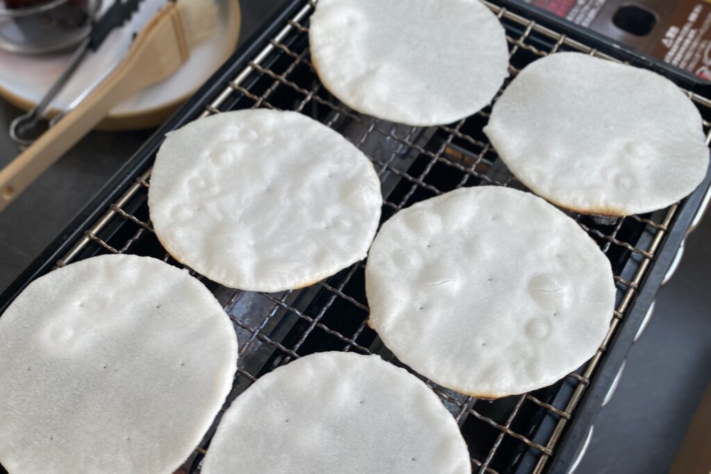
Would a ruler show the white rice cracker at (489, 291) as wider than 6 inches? No
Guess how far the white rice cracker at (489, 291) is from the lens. Somewhere near 0.404 metres.
